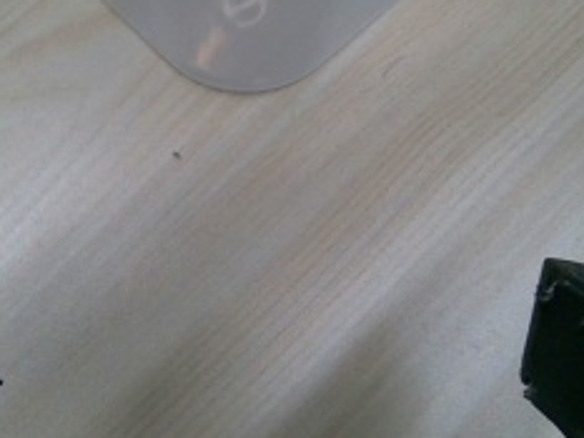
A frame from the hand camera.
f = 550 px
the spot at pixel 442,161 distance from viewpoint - 15.0 cm
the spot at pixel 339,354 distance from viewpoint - 13.2 cm
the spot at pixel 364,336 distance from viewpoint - 13.4 cm
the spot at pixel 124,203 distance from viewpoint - 13.7 cm
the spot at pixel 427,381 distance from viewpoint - 13.2 cm
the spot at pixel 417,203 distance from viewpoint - 14.6 cm
